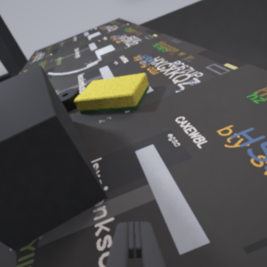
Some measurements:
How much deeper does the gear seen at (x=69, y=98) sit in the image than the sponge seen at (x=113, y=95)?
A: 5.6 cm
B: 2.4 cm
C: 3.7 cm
A

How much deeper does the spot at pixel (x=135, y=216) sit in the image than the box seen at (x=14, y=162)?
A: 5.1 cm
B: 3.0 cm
B

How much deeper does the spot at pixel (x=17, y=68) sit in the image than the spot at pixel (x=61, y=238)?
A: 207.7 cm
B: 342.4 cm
A

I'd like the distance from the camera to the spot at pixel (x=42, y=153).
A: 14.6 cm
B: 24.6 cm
A

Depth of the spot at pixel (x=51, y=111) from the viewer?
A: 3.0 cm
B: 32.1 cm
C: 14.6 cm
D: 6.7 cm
C

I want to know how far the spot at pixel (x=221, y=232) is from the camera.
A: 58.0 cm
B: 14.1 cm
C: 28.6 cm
B

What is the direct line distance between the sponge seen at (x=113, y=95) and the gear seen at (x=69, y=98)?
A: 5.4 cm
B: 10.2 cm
B

